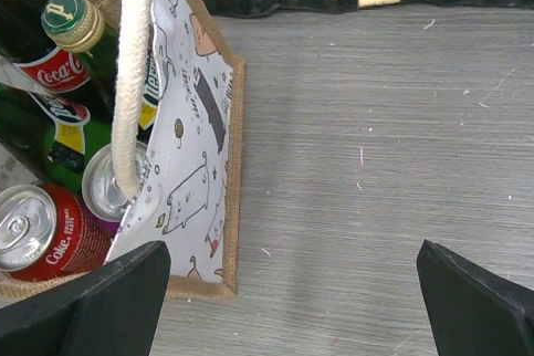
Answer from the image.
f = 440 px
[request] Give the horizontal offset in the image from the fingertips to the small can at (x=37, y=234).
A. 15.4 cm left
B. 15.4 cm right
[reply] A. 15.4 cm left
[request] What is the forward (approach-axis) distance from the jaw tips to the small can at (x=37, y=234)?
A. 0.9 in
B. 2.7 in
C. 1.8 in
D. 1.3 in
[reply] B. 2.7 in
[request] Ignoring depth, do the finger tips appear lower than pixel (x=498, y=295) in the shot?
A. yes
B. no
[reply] B. no
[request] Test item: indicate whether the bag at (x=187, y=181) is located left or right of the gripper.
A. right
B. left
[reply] B. left
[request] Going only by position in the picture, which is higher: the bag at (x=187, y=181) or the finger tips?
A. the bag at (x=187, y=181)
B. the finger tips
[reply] A. the bag at (x=187, y=181)
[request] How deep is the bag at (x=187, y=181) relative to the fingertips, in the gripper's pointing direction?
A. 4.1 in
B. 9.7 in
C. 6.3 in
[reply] A. 4.1 in
